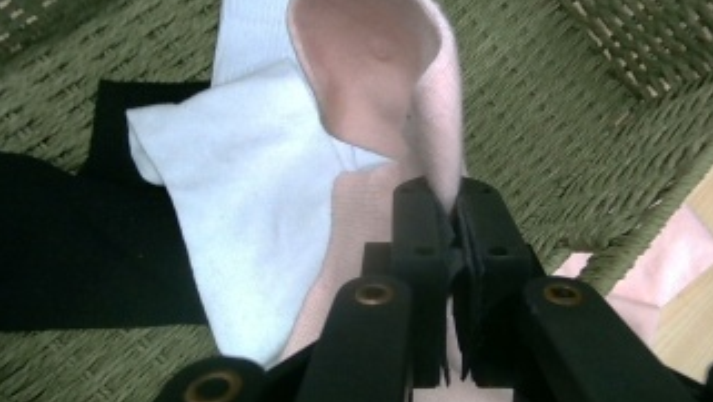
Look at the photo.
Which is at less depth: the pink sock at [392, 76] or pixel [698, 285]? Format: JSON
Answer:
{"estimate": "pink sock at [392, 76]"}
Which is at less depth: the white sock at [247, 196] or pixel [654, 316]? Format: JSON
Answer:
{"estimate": "white sock at [247, 196]"}
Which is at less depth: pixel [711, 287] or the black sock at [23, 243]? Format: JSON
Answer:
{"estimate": "black sock at [23, 243]"}
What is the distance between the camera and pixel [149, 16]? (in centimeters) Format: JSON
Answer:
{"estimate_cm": 26.0}
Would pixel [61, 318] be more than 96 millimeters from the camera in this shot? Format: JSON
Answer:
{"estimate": true}
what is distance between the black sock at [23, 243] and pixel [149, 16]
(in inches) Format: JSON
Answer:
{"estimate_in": 5.0}
